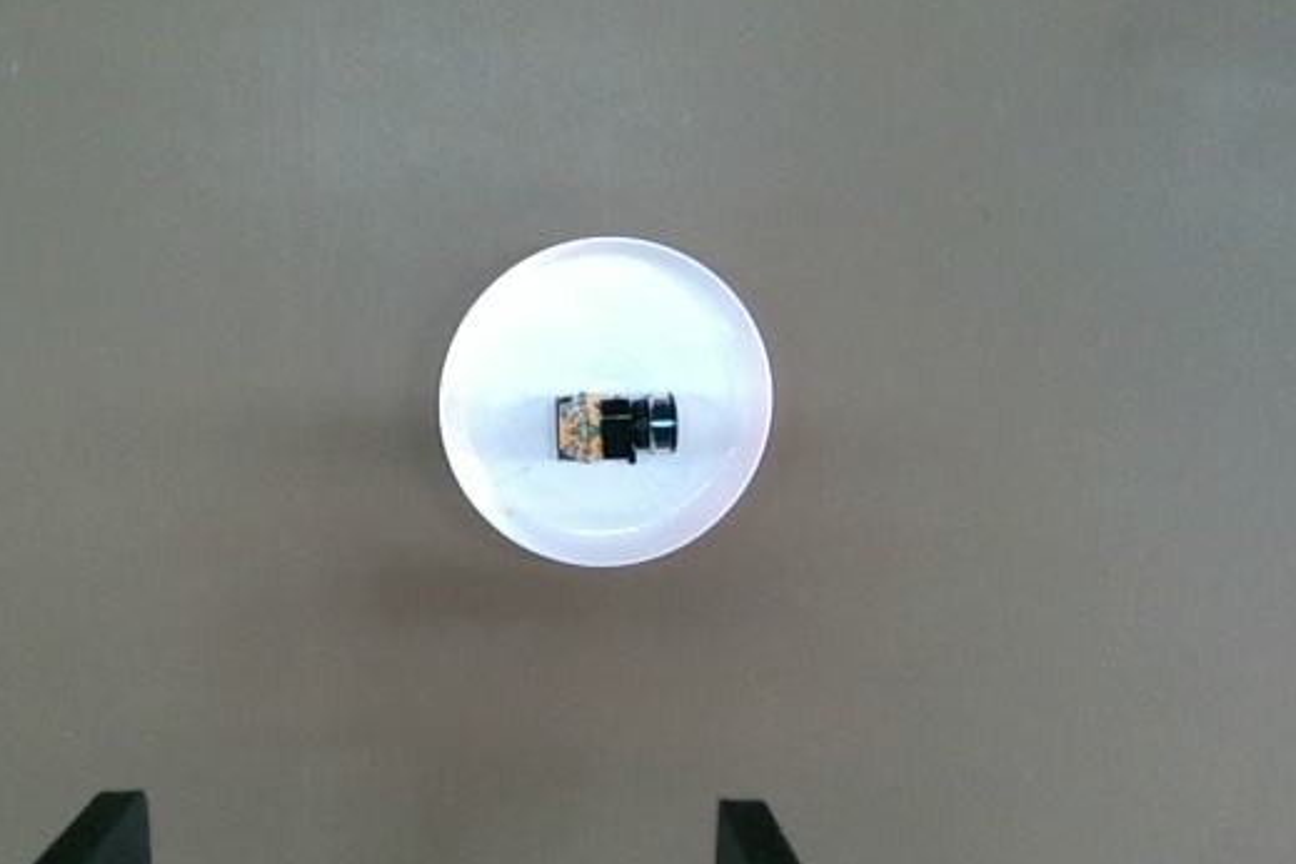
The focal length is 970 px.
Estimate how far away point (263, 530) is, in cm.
57.0
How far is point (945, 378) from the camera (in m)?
0.554
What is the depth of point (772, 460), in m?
0.564
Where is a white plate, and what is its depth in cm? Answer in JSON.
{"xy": [595, 315], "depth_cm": 54.2}
